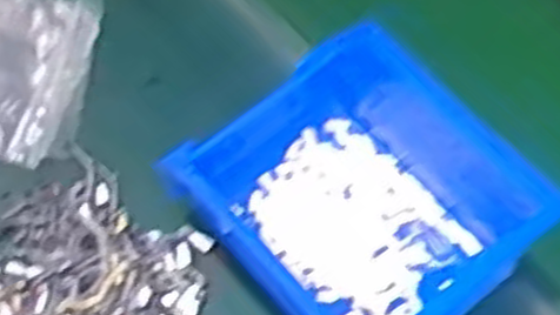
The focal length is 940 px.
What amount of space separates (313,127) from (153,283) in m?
0.108

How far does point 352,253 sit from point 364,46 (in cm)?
9.2

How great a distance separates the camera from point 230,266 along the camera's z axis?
43.1cm

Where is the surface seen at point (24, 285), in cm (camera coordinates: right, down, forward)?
(-11.7, 5.8, 42.3)

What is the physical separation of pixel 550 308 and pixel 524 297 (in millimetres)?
13

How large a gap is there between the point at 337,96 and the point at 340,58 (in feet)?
0.073

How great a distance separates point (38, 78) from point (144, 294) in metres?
0.130

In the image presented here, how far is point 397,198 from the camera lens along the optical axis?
436 mm

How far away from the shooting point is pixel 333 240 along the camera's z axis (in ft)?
1.404

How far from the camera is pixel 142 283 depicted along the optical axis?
0.420 meters

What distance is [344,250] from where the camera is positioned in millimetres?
424

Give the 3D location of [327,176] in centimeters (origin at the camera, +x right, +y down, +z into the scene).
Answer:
(2.3, 0.9, 44.5)

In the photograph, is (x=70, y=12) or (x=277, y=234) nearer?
(x=277, y=234)

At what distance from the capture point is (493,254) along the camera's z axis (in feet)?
1.193

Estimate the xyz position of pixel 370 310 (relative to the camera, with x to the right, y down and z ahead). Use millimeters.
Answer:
(40, 68, 413)

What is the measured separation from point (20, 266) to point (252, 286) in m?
0.107

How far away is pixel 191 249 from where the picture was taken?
0.430 meters

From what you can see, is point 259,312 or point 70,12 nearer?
point 259,312

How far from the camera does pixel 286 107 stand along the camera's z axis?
1.434 ft

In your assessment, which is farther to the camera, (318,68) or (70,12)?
(70,12)

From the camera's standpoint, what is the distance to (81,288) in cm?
41.9
